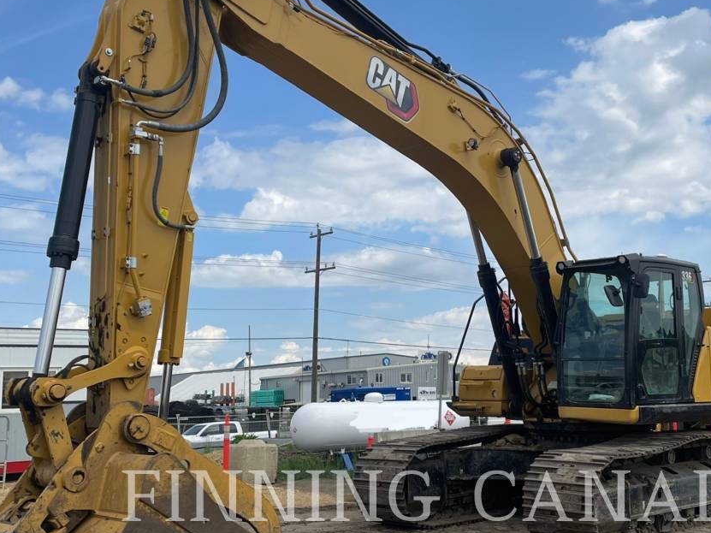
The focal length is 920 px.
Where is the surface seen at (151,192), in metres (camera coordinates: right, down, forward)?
(-1.34, -0.49, 6.22)

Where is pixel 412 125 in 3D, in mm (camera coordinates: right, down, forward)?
(503, -1230, 8014)

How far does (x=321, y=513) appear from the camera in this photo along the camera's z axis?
37.8ft

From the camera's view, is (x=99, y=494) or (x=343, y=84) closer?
(x=99, y=494)

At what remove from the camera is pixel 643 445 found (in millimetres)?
8253

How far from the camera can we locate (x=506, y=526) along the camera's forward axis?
9.37 m

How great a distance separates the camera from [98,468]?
5.49 metres

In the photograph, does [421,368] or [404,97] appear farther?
[421,368]

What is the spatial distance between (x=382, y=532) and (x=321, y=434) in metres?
9.29

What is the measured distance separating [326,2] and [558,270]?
3373 millimetres

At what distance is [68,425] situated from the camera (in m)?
5.88

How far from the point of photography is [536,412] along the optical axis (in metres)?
9.49

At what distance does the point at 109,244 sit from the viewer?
6.11 metres

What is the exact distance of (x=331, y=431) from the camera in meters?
18.5

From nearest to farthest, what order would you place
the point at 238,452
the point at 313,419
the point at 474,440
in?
1. the point at 474,440
2. the point at 238,452
3. the point at 313,419

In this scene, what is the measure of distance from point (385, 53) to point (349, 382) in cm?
5767

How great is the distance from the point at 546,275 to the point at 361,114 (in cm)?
253

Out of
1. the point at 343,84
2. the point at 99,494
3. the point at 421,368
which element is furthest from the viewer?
the point at 421,368

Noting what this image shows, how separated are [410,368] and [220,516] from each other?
2155 inches

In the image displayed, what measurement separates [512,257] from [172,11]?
13.6 feet

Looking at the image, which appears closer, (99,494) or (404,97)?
(99,494)

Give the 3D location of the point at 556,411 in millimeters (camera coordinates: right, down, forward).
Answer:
(2067, 1495, 9358)

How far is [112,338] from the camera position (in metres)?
5.98
